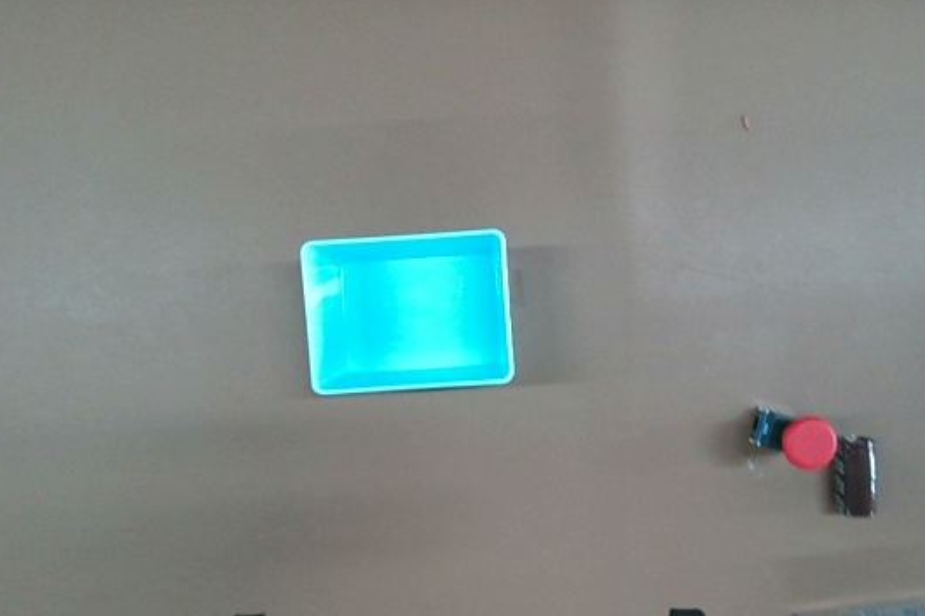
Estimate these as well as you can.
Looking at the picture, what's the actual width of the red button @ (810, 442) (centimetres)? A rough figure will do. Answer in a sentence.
The width across the red button @ (810, 442) works out to 4 cm.

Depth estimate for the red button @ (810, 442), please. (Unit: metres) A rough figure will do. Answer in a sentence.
The camera sees the red button @ (810, 442) at a depth of 0.47 m.

